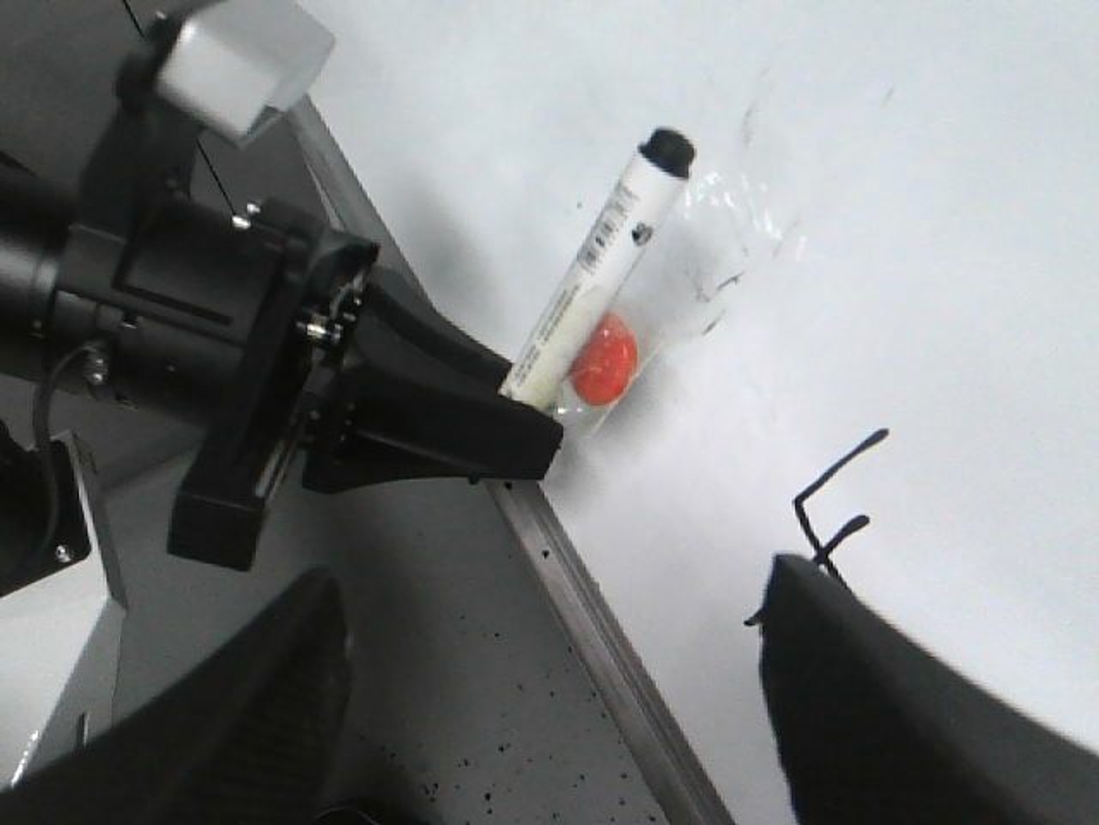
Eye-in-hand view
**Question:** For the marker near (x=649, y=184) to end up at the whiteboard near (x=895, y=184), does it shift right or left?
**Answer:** right

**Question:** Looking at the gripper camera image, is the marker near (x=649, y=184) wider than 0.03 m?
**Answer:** No.

